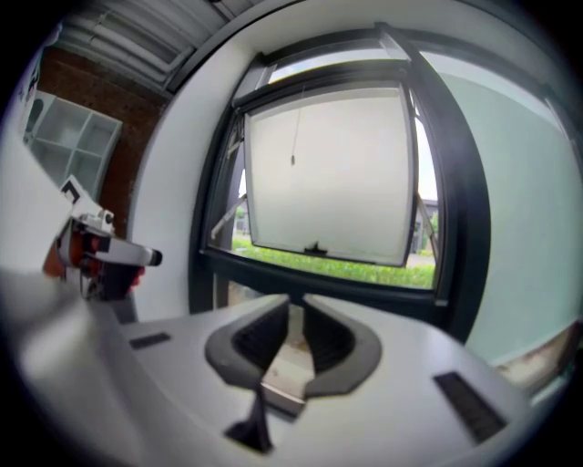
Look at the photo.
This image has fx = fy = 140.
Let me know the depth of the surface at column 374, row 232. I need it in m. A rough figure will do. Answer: 0.54 m, roughly.
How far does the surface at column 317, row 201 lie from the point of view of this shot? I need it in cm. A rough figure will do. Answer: About 62 cm from the camera.
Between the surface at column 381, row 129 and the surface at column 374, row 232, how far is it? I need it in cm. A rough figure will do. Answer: roughly 44 cm
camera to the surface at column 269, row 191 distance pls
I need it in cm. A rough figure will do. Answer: 72 cm, roughly.
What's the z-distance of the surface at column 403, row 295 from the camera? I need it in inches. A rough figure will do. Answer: The surface at column 403, row 295 sits about 9 in away.
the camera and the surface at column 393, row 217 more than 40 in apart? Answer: nope
